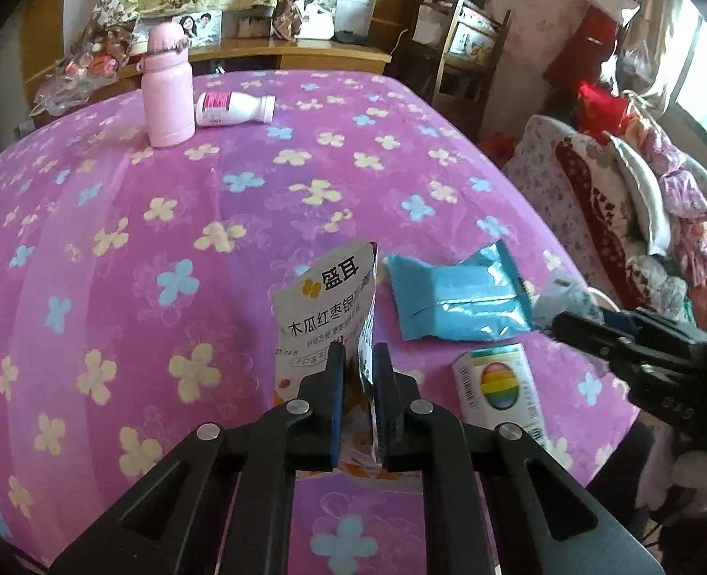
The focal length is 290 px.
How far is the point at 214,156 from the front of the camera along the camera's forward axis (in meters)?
0.287

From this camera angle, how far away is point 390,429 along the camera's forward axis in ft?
0.240

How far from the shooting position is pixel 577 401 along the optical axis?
195 mm

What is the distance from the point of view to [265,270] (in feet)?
0.700

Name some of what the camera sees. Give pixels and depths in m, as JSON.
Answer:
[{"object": "purple flowered tablecloth", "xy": [173, 239], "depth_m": 0.212}, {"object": "rainbow circle", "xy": [500, 390], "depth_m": 0.162}, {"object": "blue foil wrapper", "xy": [456, 300], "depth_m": 0.202}, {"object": "white bottle", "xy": [234, 109], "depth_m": 0.308}, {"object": "pink flask", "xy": [168, 88], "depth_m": 0.226}]

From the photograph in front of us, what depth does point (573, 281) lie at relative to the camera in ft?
0.460

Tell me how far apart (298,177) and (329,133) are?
12.3 centimetres

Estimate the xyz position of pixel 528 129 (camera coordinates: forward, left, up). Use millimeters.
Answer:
(777, -617, 554)

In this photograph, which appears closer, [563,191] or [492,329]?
[492,329]

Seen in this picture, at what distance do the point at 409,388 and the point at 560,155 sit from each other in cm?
93.9

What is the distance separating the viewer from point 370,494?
139 millimetres

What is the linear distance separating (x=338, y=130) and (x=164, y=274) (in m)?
0.301

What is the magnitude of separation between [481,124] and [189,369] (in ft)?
5.596

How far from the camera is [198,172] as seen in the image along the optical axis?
0.266 metres

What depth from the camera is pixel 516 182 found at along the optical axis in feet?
2.985

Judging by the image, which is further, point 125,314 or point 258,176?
point 258,176

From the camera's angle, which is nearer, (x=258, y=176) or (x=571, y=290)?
(x=571, y=290)

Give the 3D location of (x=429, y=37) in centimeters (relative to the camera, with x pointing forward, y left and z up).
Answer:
(101.6, -37.8, 124.9)
